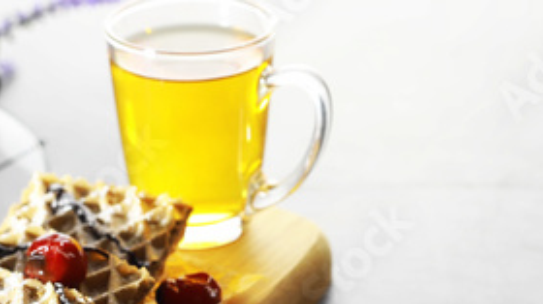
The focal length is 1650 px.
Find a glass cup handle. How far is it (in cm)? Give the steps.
Location: (315, 142)
Edge pixels: (278, 202), (311, 70)
Size in the image = sqrt((311 - 278)^2 + (202 - 70)^2) = 136 px
Actual size ≈ 4.9 cm
Depth = focal length * actual size / size in the image = 1650 * 4.9 / 136 = 59.4 cm
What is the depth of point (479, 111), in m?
0.737
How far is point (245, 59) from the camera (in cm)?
58.4
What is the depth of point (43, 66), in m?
0.786
